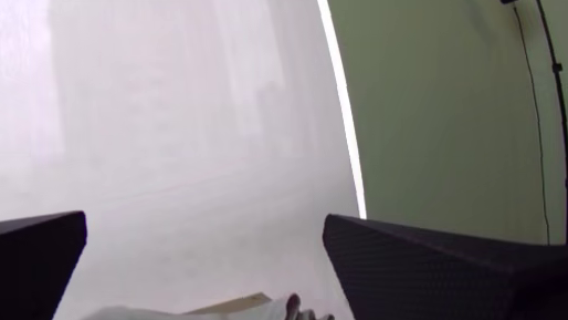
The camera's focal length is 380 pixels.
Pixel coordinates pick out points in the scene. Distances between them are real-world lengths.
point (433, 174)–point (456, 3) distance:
52.4cm
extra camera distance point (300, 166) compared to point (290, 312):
29.4cm
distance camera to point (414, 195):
85.6cm
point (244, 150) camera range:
65.2cm
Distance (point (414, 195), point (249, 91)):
46.8cm
